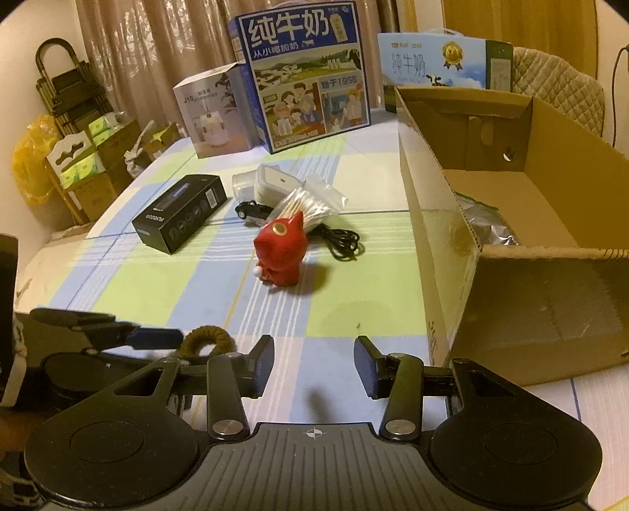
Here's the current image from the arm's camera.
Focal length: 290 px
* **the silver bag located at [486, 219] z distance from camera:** 22.9 cm
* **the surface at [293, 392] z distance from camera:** 20.1 cm
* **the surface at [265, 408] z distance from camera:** 19.4 cm
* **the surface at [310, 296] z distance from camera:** 26.4 cm
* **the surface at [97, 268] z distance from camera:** 37.1 cm
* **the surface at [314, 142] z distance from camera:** 52.6 cm
